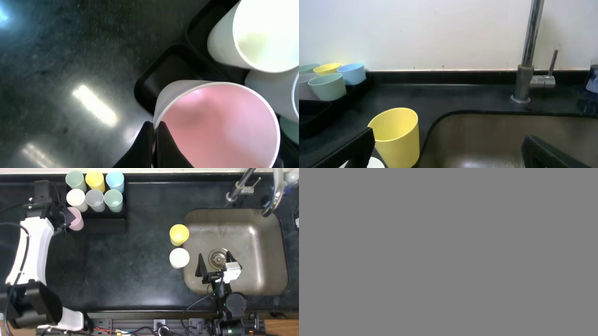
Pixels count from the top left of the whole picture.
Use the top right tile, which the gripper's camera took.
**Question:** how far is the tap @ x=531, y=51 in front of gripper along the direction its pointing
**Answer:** Around 27.4 centimeters to go.

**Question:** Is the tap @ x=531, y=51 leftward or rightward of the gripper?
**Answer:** I'm going with right.

